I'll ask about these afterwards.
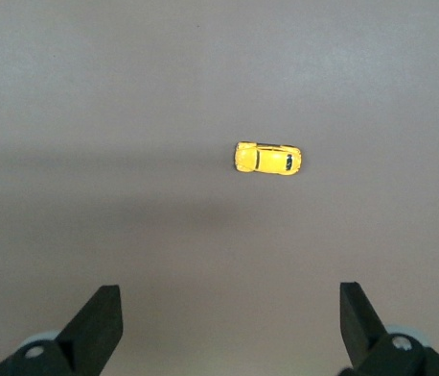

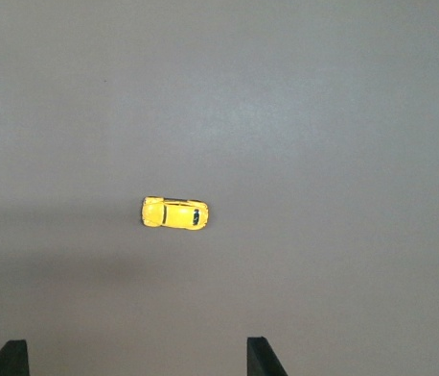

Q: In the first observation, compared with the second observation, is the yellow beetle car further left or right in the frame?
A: Right
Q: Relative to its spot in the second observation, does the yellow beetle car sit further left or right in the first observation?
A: Right
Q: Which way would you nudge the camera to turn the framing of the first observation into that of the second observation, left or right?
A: Right
